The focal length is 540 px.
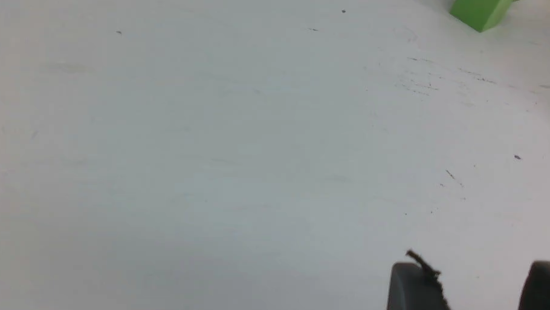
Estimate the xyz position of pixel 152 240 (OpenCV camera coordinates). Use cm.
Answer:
(-5.3, 3.7, 23.5)

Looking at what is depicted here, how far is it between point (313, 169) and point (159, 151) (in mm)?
82

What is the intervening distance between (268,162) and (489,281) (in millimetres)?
124

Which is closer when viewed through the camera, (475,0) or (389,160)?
(389,160)

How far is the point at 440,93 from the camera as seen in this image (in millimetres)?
384

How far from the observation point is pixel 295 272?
0.794 ft

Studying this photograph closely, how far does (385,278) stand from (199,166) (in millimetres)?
105

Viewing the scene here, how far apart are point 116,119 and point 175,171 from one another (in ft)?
0.15

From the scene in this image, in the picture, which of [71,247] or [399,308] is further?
[71,247]

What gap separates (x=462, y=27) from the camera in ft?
1.55

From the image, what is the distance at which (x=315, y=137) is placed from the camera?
1.030 ft

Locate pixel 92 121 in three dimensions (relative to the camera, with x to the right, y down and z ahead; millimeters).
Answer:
(-93, -17, 276)

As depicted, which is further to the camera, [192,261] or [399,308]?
[192,261]

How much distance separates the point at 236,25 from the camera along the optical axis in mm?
378

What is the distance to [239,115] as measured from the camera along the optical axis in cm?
30.9

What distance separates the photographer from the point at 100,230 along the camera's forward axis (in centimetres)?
23.1

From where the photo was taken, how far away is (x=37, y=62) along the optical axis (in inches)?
11.68

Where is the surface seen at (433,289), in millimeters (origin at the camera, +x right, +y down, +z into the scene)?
(30, 25, 103)

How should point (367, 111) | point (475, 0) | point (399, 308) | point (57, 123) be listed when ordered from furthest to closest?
point (475, 0) → point (367, 111) → point (57, 123) → point (399, 308)

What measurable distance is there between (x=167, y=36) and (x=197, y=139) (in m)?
0.10

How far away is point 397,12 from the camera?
1.508ft

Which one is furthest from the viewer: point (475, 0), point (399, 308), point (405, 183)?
point (475, 0)

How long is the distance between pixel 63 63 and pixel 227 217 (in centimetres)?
13.3
